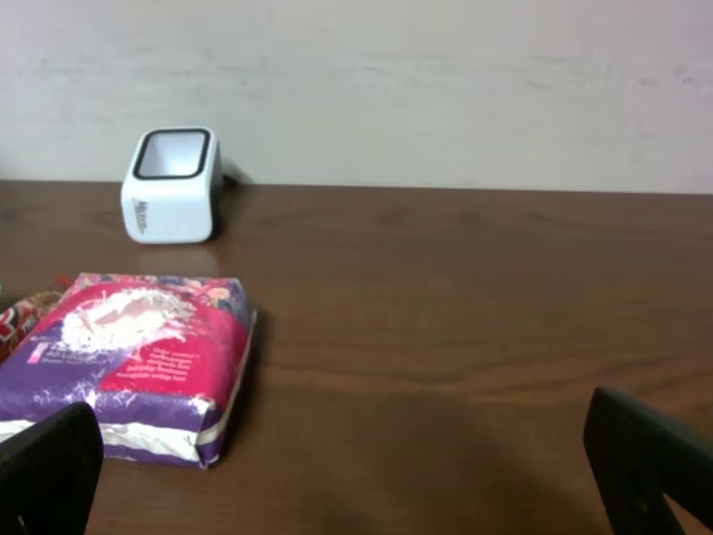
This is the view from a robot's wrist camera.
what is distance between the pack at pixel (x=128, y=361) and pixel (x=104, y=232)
30.4 cm

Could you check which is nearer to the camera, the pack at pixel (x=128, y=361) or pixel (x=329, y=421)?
the pack at pixel (x=128, y=361)

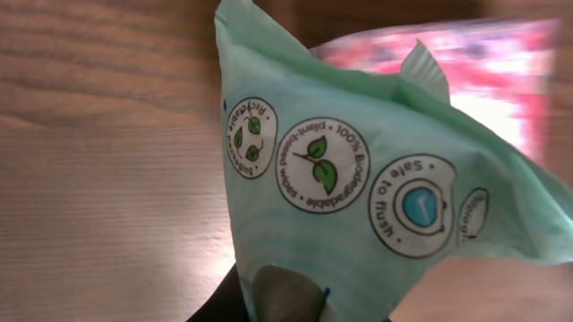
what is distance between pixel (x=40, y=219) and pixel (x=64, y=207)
1.5 cm

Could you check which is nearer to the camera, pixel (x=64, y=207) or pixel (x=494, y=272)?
pixel (x=64, y=207)

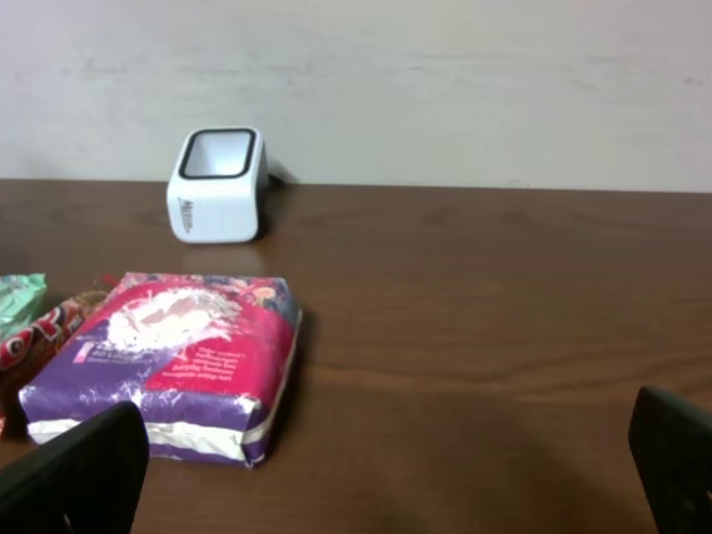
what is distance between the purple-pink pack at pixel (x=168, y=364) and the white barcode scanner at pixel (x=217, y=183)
24.9 cm

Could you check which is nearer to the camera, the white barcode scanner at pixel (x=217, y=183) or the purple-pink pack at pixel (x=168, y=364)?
the purple-pink pack

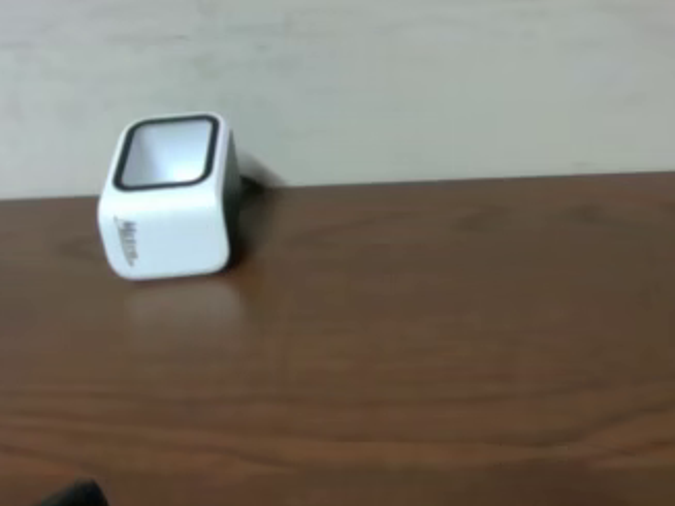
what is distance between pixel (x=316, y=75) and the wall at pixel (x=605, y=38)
24.4 cm

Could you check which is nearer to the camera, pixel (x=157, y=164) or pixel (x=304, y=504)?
pixel (x=304, y=504)

